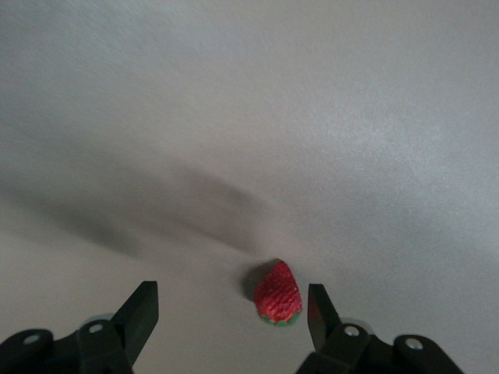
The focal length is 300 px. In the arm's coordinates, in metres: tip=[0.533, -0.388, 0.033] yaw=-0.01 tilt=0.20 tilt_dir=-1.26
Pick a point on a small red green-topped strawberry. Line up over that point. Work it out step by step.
Small red green-topped strawberry: pixel (277, 295)
Going straight down, the gripper lands at: (232, 268)
Gap right in the picture ≈ 0.027 m
Gap up in the picture ≈ -0.010 m
Picture right, in the arm's axes = (cos(yaw), sin(yaw)) = (cos(-0.01), sin(-0.01)) = (1.000, -0.010)
Picture up, in the arm's axes = (-sin(yaw), cos(yaw)) = (0.010, 1.000)
Move = gap right × picture right + gap up × picture up = 0.027 × (1.000, -0.010) + (-0.010) × (0.010, 1.000) = (0.027, -0.010) m
Target = tip + move = (0.533, -0.388) + (0.027, -0.010) = (0.560, -0.398) m
Distance to move = √(0.027² + (-0.010)²) = 0.029 m
Lined up before the move (within 0.02 m)? 0.029 ≥ 0.02, so no
